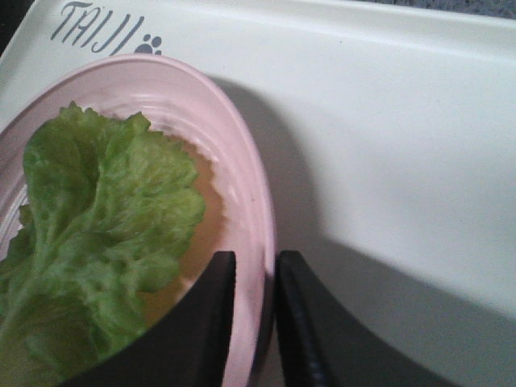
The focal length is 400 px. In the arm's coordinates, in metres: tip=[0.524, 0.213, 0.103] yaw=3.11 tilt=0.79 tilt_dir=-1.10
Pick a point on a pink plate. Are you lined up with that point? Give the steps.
Pink plate: at (183, 104)
Going straight down, the gripper lands at: (263, 282)
Error right in the image ≈ -0.050 m
Error up in the image ≈ 0.081 m
Image right, in the arm's axes = (cos(yaw), sin(yaw)) = (cos(3.11), sin(3.11)) = (-1.000, 0.032)
Image up, in the arm's axes = (-sin(yaw), cos(yaw)) = (-0.032, -1.000)
Move = error right × image right + error up × image up = -0.050 × (-1.000, 0.032) + 0.081 × (-0.032, -1.000) = (0.047, -0.083) m
Target = tip + move = (0.524, 0.213) + (0.047, -0.083) = (0.571, 0.130) m
Distance to move = √(0.047² + (-0.083)²) = 0.095 m
Lined up (within 0.02 m)? 0.095 ≥ 0.02, so no
